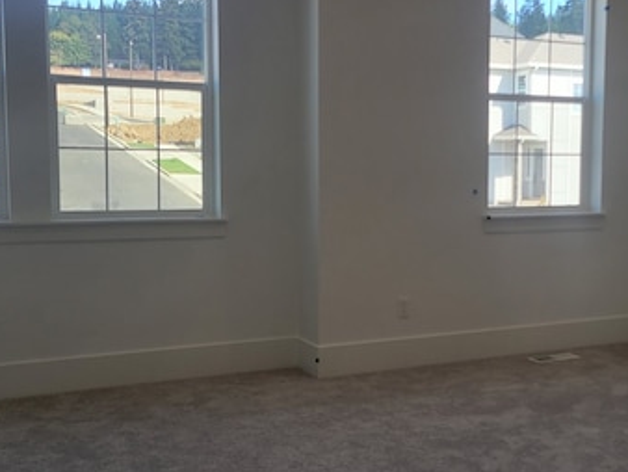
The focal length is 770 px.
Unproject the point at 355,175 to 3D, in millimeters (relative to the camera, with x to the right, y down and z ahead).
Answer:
(252, -356, 4525)

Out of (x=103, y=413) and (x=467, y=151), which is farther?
(x=467, y=151)

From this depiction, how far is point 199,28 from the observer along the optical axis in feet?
14.9

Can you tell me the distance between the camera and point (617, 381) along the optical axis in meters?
4.29

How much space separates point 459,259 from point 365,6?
1.66m

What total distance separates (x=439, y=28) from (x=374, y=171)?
98cm

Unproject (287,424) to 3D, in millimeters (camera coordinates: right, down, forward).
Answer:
(-123, 905, 3716)

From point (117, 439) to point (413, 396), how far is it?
59.4 inches

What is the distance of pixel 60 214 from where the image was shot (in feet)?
14.1

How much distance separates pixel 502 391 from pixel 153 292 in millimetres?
2044

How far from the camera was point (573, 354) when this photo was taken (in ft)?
16.3

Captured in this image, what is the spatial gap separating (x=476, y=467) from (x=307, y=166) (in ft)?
7.01

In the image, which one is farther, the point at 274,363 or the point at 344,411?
the point at 274,363

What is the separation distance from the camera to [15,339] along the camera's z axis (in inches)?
167

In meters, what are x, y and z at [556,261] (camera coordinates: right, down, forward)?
(1.65, 0.17, 5.10)

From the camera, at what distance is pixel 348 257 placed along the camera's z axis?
4546mm

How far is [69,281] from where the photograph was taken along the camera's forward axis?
170 inches

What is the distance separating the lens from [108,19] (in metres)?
4.36

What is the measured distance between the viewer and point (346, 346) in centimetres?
456

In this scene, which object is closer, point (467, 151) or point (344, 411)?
point (344, 411)

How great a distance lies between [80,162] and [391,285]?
190 centimetres
